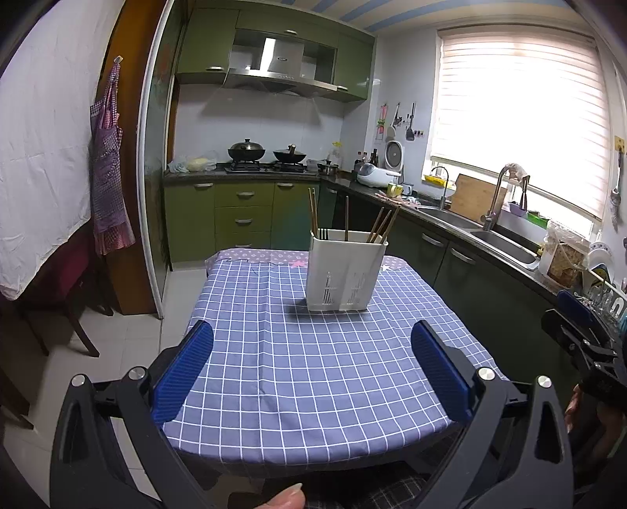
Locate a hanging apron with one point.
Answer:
[108, 165]

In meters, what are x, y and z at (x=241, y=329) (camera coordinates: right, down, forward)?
(-0.127, 0.134, 0.415)

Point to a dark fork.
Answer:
[322,234]

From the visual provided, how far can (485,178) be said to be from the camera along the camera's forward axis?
1.244m

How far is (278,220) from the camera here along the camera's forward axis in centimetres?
201.6

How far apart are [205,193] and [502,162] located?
6.898 feet

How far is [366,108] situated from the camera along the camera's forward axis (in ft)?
6.587

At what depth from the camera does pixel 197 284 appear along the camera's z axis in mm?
1721

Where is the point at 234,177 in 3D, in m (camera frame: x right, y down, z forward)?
(-0.583, -0.596, 1.695)

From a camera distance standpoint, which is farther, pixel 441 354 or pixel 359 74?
pixel 359 74

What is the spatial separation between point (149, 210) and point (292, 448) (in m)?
1.466

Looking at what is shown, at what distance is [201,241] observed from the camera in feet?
5.942

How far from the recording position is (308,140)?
7.634ft

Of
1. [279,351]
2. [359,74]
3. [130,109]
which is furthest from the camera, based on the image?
[359,74]

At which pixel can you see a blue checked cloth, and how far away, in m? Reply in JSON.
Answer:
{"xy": [314, 360], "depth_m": 0.371}

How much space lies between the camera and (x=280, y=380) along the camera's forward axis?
0.325 m

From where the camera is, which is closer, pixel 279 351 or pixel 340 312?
pixel 279 351

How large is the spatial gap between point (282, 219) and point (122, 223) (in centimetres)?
129.1

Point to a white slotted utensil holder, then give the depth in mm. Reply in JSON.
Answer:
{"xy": [343, 270], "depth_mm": 455}

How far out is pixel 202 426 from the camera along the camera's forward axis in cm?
22.9

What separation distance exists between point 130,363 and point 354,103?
2893mm
